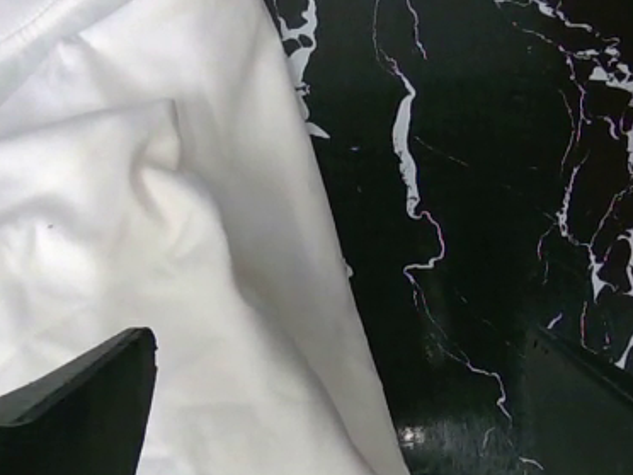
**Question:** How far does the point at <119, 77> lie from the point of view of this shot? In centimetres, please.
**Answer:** 24.9 centimetres

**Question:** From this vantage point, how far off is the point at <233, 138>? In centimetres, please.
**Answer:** 25.7 centimetres

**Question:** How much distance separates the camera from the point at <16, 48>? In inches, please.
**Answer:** 10.5 inches

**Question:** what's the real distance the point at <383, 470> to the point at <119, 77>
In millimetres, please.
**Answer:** 173 millimetres

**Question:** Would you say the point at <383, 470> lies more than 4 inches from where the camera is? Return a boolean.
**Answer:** true

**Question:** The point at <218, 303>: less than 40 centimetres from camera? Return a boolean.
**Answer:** true

